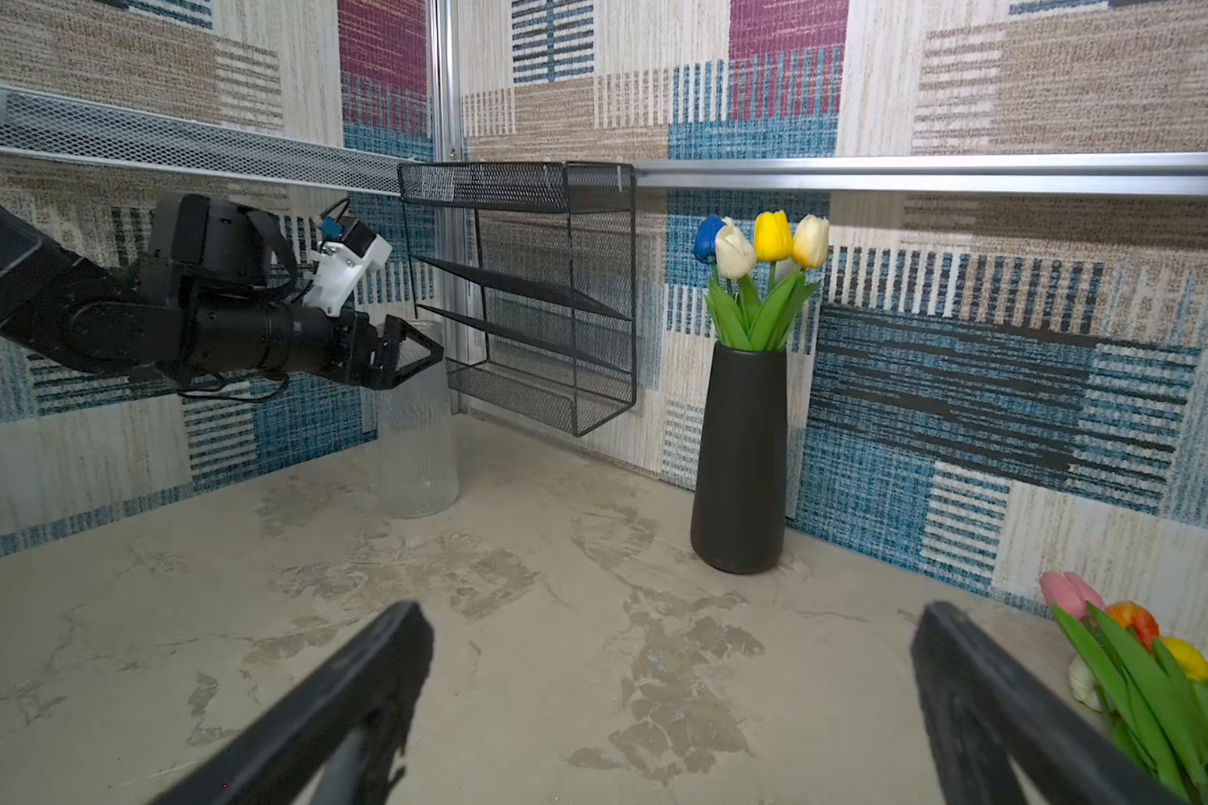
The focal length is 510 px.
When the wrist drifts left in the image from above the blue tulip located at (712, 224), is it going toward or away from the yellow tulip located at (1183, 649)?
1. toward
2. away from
2
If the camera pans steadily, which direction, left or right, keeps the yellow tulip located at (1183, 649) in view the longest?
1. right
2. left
1
